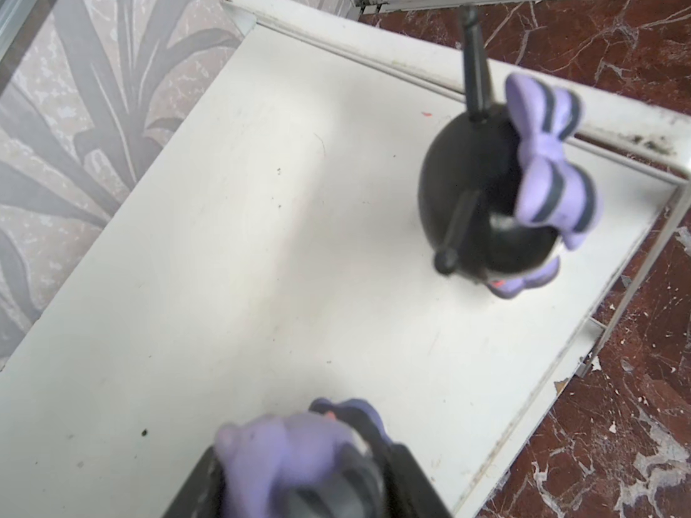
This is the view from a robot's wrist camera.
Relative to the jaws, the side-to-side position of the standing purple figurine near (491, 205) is 4 centimetres right.
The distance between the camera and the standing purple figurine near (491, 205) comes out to 8 centimetres.
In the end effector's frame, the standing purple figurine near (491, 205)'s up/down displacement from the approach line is 5 centimetres up.
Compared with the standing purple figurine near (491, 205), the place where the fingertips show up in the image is lower.
